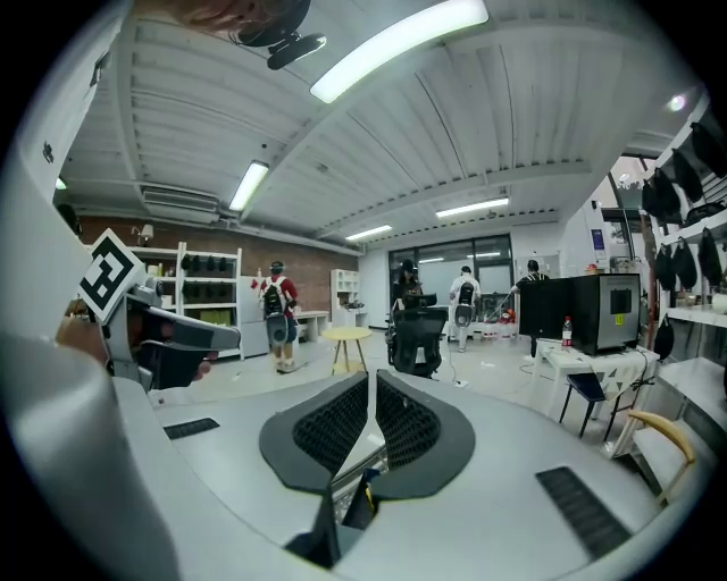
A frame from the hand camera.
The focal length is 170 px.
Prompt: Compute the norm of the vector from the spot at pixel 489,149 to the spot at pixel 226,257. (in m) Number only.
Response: 4.155

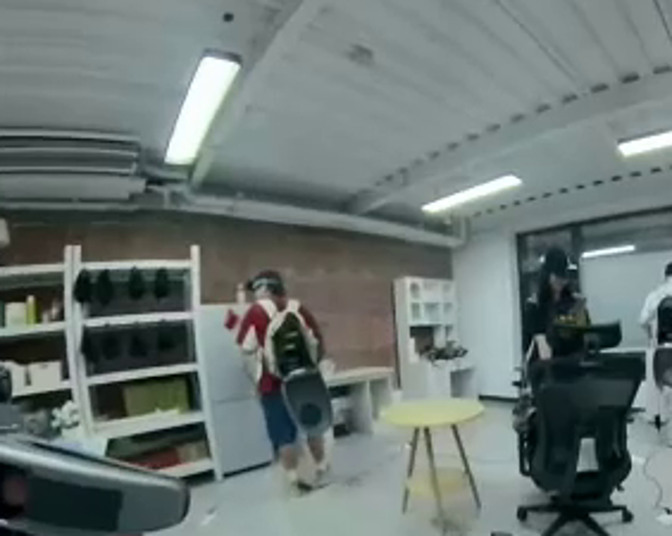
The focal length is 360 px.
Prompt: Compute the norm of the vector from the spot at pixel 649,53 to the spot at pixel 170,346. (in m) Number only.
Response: 4.071

